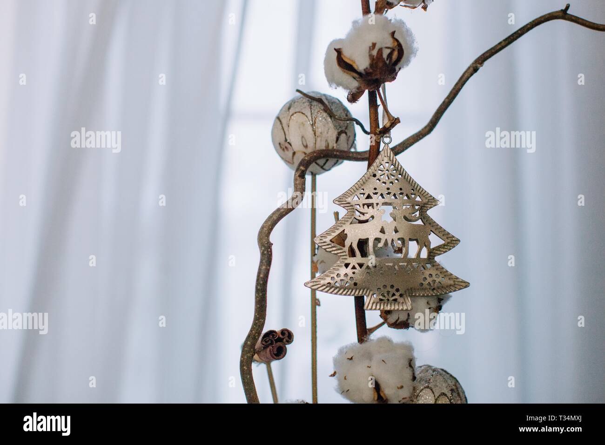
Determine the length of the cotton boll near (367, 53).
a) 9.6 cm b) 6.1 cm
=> b) 6.1 cm
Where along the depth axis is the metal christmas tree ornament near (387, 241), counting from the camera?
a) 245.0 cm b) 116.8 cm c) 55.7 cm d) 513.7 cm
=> c) 55.7 cm
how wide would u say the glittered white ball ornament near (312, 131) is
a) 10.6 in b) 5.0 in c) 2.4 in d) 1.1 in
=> c) 2.4 in
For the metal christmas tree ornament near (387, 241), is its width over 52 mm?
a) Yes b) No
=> a) Yes
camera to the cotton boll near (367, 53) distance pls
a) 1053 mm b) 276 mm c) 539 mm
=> c) 539 mm
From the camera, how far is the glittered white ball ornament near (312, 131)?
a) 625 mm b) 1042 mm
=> a) 625 mm
